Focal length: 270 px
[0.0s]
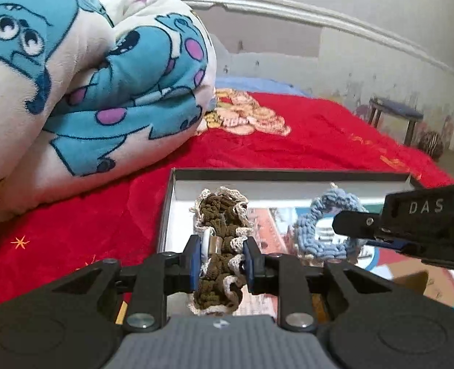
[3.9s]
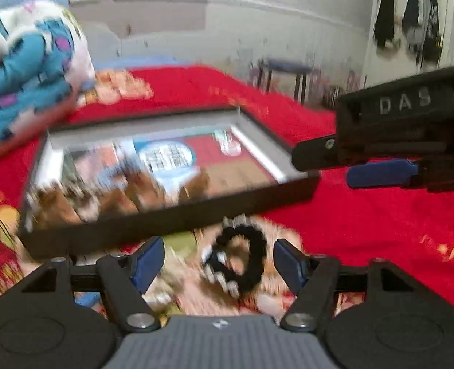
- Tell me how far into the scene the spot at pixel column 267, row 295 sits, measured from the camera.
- 20.8 centimetres.
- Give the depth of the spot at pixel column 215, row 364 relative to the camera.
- 4.6 centimetres.
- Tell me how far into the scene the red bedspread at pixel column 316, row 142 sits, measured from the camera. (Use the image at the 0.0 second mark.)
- 46.3 centimetres.
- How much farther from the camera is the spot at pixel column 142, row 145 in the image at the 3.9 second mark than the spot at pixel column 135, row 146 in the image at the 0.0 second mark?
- 7.1 centimetres.
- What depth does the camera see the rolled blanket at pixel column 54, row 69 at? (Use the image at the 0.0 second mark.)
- 19.5 centimetres.
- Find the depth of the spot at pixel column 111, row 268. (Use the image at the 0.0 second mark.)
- 8.6 centimetres.
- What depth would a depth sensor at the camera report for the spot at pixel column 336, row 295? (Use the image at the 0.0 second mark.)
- 7.5 centimetres.
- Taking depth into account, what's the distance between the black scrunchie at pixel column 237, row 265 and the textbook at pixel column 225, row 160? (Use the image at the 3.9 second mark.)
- 17.3 centimetres.
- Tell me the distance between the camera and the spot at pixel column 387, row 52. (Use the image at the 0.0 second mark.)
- 133.9 centimetres.
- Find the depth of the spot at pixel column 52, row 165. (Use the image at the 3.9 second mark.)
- 31.5 centimetres.
